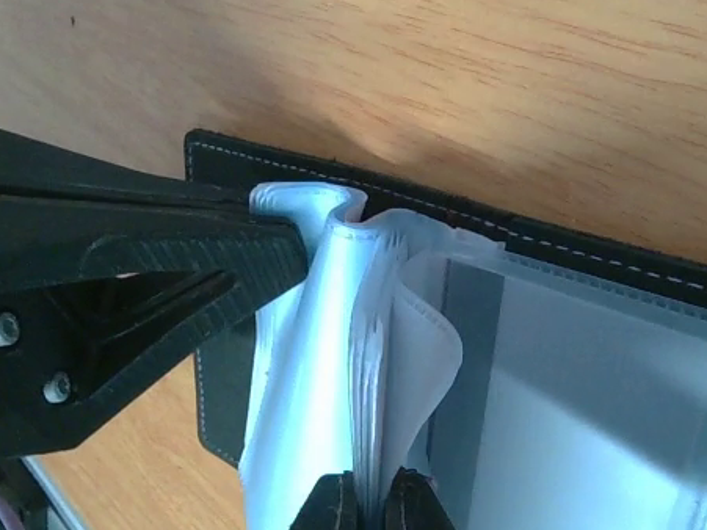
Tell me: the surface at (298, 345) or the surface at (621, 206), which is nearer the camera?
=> The surface at (621, 206).
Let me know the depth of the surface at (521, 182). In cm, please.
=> About 11.2 centimeters from the camera.
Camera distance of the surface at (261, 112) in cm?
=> Approximately 15.6 centimeters.
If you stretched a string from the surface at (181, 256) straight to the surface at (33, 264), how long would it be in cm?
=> Looks like 2.7 centimeters.
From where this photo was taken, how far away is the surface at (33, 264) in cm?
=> Estimated at 11.7 centimeters.
